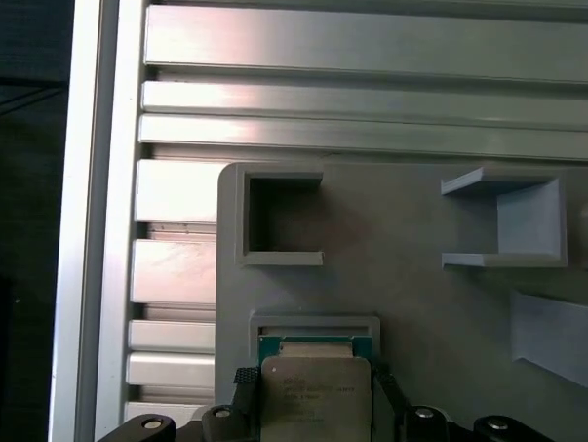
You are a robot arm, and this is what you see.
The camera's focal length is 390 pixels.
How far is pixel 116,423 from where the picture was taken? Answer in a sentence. The estimated depth of pixel 116,423 from the camera is 18.5 centimetres.
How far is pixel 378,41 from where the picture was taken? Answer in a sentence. The estimated depth of pixel 378,41 from the camera is 19.8 centimetres.
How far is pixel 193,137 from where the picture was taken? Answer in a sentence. The estimated depth of pixel 193,137 from the camera is 19.5 centimetres.
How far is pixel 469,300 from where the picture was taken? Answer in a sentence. The estimated depth of pixel 469,300 from the camera is 18.4 centimetres.
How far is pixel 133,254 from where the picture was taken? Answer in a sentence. The estimated depth of pixel 133,254 from the camera is 19.2 centimetres.
